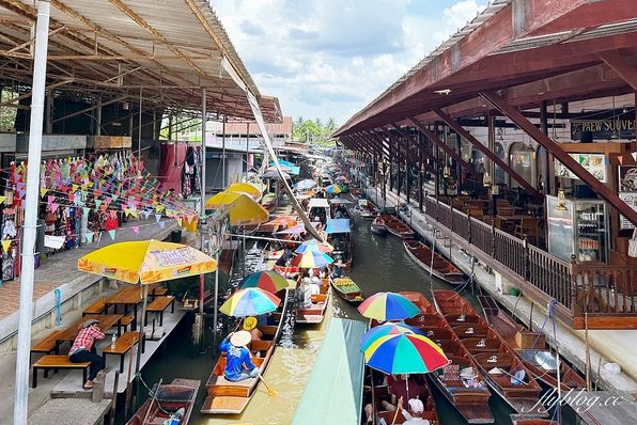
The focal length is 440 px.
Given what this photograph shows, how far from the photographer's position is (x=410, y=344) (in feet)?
24.6

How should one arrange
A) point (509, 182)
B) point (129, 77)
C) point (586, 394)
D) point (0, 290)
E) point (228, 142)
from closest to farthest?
point (586, 394) < point (0, 290) < point (129, 77) < point (509, 182) < point (228, 142)

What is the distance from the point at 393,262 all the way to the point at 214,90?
11.5 meters

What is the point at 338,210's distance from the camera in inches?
1130

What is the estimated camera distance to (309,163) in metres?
65.8

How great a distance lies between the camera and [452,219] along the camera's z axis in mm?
14018

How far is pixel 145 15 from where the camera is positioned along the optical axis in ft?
17.1

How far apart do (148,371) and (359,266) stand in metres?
11.7

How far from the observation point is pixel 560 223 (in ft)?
30.2

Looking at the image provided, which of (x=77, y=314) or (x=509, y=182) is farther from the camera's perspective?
(x=509, y=182)

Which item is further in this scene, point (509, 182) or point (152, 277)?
point (509, 182)

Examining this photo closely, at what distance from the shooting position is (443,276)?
629 inches

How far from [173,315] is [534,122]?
1361cm

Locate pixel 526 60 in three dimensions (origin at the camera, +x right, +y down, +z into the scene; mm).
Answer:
(2420, -1773, 5174)

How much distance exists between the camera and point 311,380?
25.6 ft

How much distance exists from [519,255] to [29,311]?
8.58m

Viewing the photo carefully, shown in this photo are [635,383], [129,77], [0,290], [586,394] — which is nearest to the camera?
[586,394]

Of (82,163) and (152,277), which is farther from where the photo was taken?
(82,163)

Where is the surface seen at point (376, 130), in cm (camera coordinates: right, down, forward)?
(390, -547, 2971)

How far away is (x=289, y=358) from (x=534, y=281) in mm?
5471

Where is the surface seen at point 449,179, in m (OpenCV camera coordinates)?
(6.86, -1.71, 23.27)

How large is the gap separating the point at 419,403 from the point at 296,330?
5.11 metres

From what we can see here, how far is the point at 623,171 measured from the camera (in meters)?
9.52
